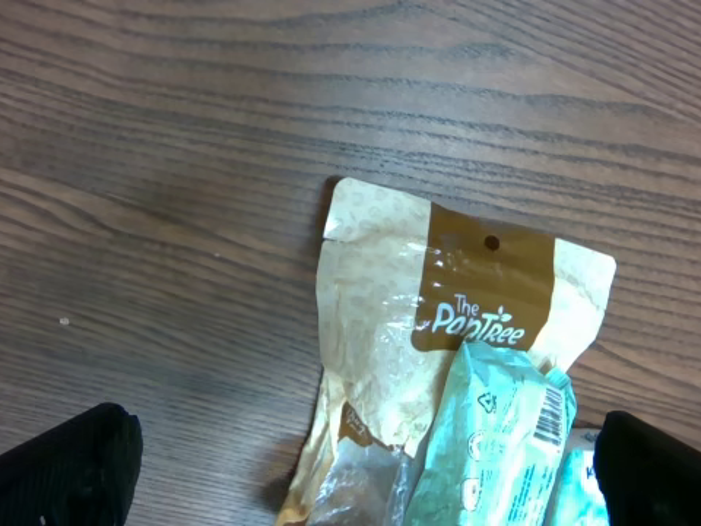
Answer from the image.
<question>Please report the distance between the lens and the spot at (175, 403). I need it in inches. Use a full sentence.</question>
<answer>The spot at (175, 403) has a depth from the camera of 9.2 in.</answer>
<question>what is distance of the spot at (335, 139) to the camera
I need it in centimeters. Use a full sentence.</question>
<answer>The spot at (335, 139) appears at a camera distance of 21.5 cm.</answer>
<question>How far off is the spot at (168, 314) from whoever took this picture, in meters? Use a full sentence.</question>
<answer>The z-distance from the camera to the spot at (168, 314) is 0.224 m.</answer>
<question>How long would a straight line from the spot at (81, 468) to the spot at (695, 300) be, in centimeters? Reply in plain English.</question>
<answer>Straight-line distance, the spot at (81, 468) to the spot at (695, 300): 29.1 cm.</answer>
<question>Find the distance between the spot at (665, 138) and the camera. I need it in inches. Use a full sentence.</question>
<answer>Relative to the camera, the spot at (665, 138) sits at a depth of 9.1 in.</answer>
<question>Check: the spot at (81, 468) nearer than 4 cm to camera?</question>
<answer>nope</answer>
